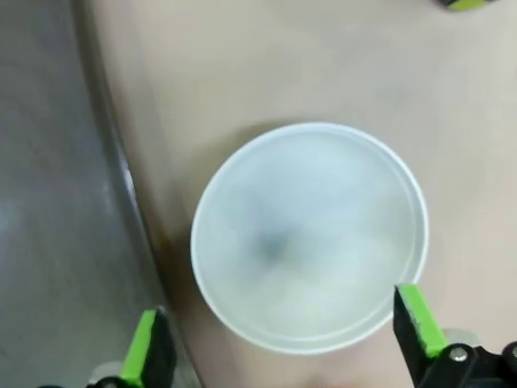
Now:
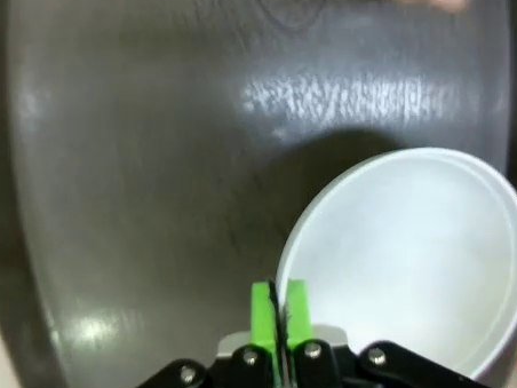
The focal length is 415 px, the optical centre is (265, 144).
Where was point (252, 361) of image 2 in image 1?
on the gripper
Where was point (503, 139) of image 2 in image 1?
[135, 270]
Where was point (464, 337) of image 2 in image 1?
out of view
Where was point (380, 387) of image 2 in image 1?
on the gripper
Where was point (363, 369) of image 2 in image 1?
on the gripper
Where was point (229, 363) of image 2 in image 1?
on the gripper
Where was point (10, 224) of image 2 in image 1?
out of view
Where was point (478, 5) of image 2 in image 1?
[72, 163]
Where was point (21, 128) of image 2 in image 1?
out of view
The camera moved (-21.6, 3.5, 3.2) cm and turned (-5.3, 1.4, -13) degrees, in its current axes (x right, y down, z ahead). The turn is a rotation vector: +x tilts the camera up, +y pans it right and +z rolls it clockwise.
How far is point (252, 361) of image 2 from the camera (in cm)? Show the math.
Same point in image 1: it moves with the camera, so can't triangulate
Depth by eye ≈ 9.1 cm
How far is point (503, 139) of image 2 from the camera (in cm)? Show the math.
Same point in image 1: (135, 270)
Lens distortion: too large to triangulate
Depth by eye ≈ 19.2 cm
